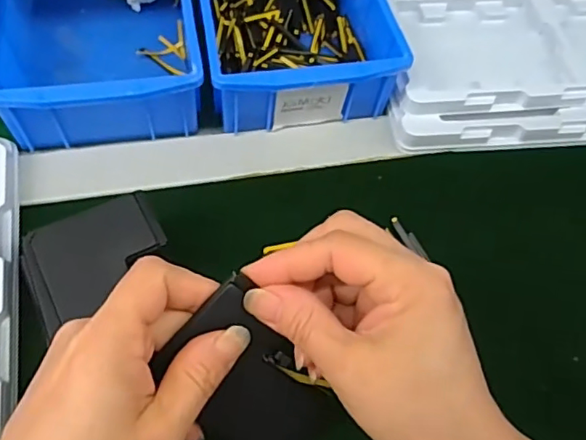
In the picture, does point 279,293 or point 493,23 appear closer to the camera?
point 279,293

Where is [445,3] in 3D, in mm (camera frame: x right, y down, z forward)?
(126, -178, 449)

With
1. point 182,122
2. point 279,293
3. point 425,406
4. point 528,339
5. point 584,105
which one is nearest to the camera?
point 425,406

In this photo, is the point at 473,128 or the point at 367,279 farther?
the point at 473,128

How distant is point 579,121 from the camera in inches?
16.21

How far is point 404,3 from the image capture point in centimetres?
44.3

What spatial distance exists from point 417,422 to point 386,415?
0.012 metres

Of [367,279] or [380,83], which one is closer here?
[367,279]

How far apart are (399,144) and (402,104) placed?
0.095 feet

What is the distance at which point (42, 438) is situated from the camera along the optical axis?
0.636 feet

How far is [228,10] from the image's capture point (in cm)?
43.3

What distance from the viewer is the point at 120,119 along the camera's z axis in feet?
1.202

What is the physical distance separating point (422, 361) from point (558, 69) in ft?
1.028

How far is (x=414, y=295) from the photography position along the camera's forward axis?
0.213m

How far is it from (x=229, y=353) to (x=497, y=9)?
37.4 cm

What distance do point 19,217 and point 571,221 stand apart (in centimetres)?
38.3

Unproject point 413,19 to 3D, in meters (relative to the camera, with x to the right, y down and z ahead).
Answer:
(0.097, -0.161, 0.439)

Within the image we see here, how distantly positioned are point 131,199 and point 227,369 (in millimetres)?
130

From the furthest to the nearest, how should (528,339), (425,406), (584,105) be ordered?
1. (584,105)
2. (528,339)
3. (425,406)

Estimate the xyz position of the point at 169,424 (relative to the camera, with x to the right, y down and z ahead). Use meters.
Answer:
(-0.047, 0.077, 0.212)

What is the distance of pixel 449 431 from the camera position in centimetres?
21.1

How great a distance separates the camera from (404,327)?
21.2cm

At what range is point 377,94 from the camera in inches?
15.56
